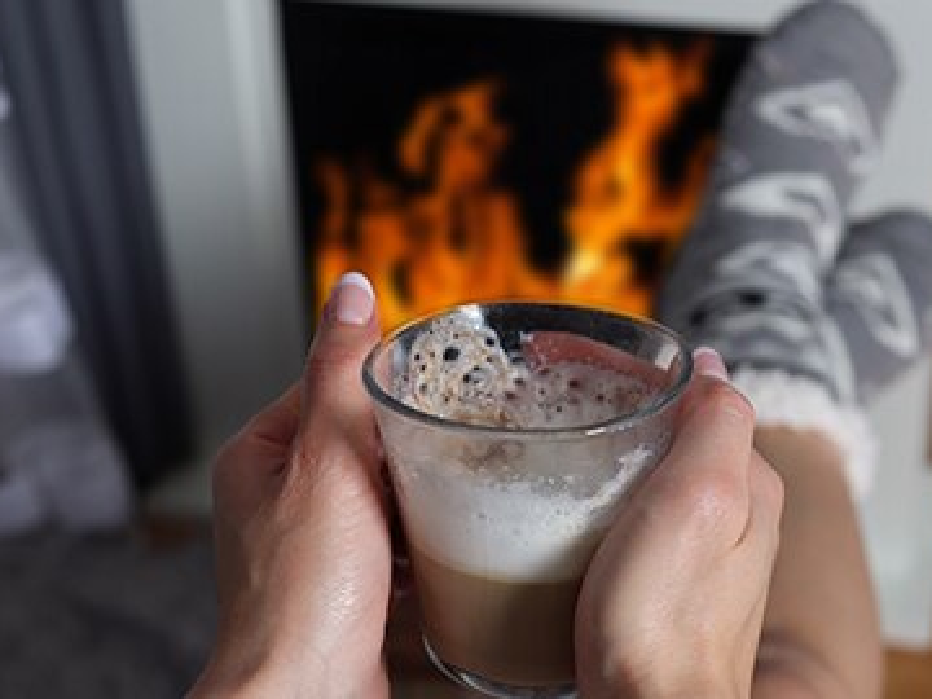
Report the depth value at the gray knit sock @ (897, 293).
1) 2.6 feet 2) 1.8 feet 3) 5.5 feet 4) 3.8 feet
4
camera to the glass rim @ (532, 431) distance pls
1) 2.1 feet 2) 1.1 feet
1
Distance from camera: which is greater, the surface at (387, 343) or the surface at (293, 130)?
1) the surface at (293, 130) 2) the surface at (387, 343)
1
